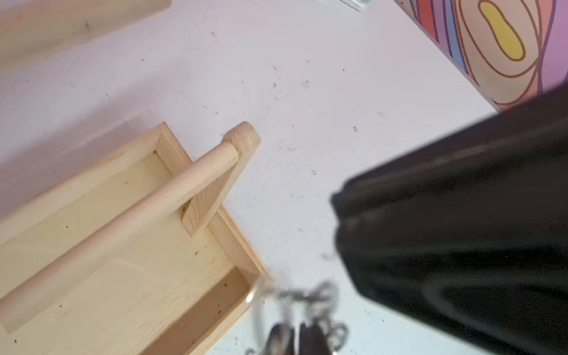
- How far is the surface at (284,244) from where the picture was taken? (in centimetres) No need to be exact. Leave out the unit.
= 43
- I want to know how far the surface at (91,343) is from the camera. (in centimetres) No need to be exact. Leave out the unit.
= 34
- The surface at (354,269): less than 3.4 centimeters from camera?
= No
